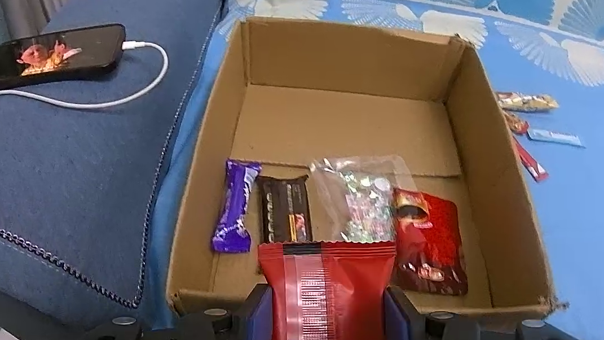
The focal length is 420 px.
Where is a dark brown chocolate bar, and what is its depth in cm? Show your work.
Location: (286, 211)
Opposite edges: (260, 211), (308, 206)
Size in the image = sqrt((308 - 260)**2 + (211 - 206)**2) = 48 px
True size ~ 4.7 cm
Distance = focal length * true size / size in the image = 420 * 4.7 / 48 = 41.1 cm
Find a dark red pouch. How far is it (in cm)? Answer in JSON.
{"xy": [430, 242], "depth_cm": 39.3}
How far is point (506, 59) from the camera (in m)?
0.660
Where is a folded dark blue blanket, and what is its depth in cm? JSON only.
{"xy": [60, 177], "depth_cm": 28.3}
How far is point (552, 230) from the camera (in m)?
0.462
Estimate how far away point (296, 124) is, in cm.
49.0
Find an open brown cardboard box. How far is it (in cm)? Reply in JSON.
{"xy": [506, 177], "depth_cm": 36.8}
